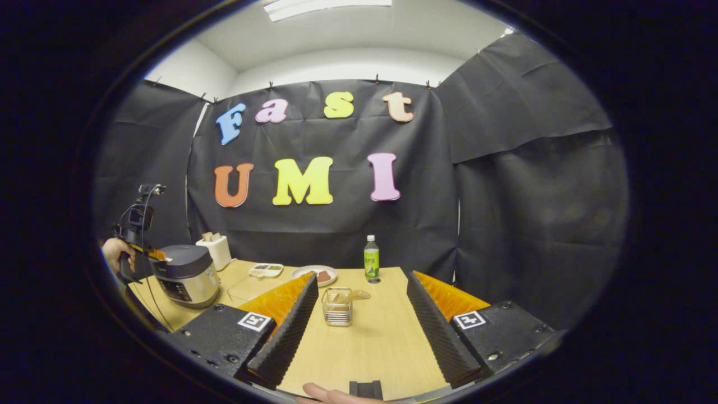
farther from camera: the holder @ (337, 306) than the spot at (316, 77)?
Nope
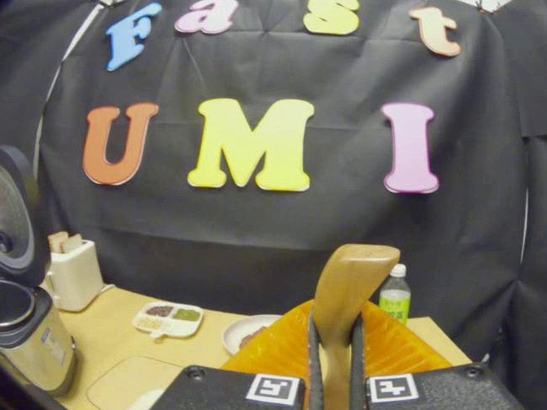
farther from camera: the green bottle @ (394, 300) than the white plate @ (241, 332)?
Nope
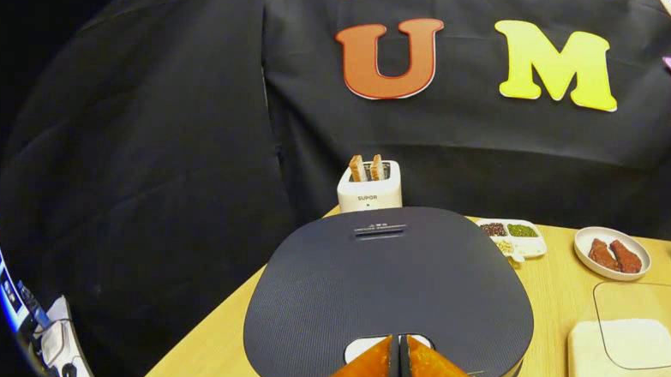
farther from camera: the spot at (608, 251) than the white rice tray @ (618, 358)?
Yep
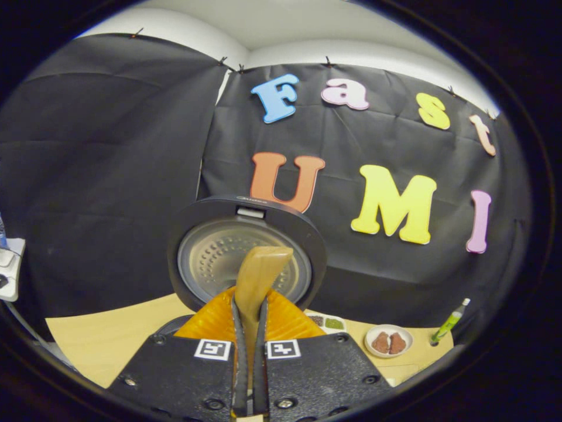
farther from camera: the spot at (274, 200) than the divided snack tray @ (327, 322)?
Yep
